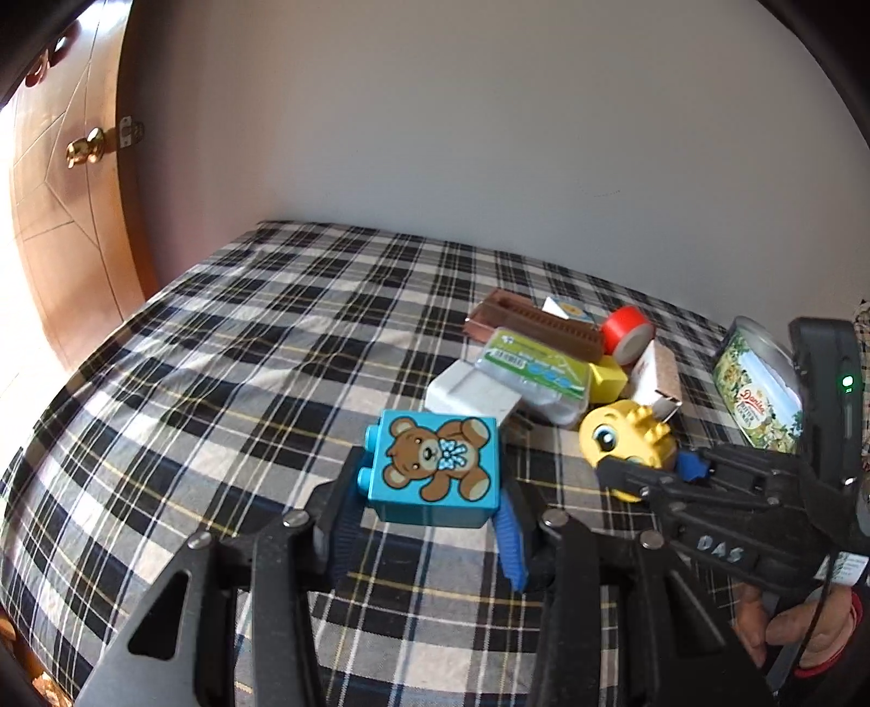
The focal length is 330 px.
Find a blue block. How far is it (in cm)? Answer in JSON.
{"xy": [433, 472], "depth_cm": 9.1}
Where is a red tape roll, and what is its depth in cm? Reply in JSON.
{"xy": [626, 330], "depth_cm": 23.5}
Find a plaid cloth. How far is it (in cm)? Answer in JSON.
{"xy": [234, 396], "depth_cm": 18.6}
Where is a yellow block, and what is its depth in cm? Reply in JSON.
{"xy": [608, 379], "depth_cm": 21.0}
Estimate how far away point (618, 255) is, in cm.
40.2
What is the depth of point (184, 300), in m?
0.262
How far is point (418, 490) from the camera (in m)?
0.087
